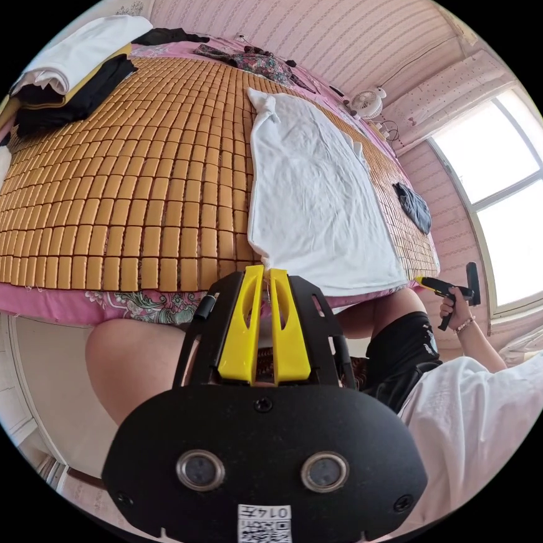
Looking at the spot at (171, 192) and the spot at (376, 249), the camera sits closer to the spot at (171, 192).
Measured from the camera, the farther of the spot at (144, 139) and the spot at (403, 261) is the spot at (403, 261).
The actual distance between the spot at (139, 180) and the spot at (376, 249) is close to 59cm.
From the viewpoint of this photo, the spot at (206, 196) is 25cm away.
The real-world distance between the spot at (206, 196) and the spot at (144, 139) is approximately 19cm.
